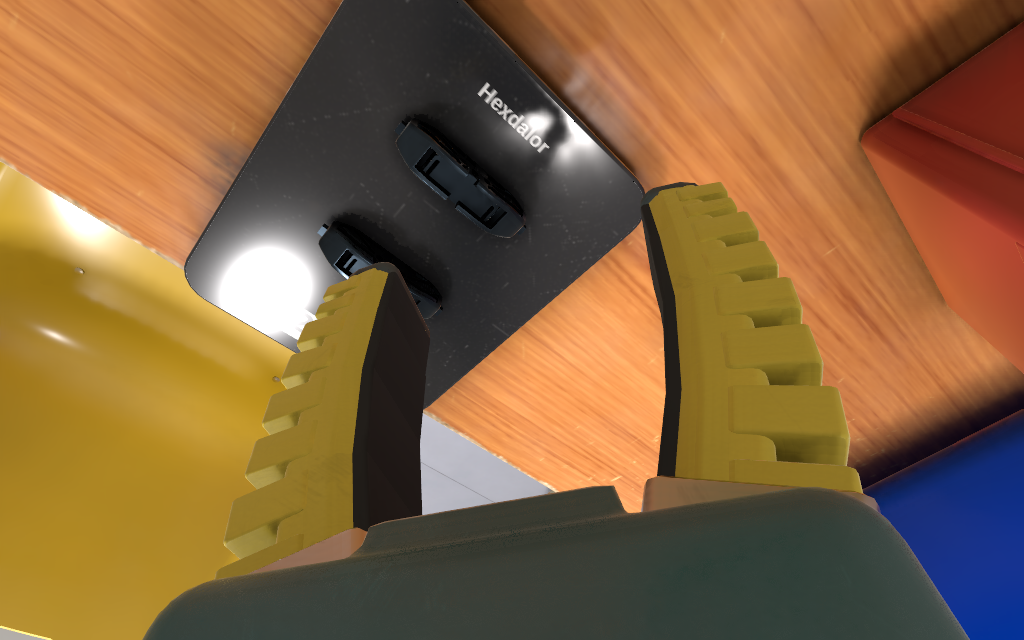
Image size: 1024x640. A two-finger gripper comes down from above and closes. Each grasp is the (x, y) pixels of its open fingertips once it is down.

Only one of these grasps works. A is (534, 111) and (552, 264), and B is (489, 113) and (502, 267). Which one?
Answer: B

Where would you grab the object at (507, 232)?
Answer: [[440, 207], [492, 148]]

